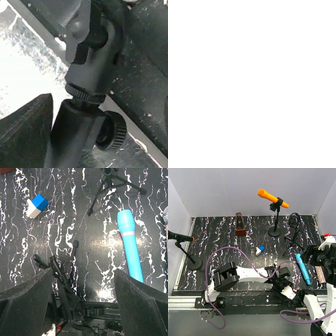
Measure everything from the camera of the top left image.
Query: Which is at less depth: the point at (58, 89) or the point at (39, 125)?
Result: The point at (39, 125)
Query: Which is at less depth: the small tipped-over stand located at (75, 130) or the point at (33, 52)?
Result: The small tipped-over stand located at (75, 130)
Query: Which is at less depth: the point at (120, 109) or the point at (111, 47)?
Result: The point at (111, 47)
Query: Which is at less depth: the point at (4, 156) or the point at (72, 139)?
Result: The point at (4, 156)
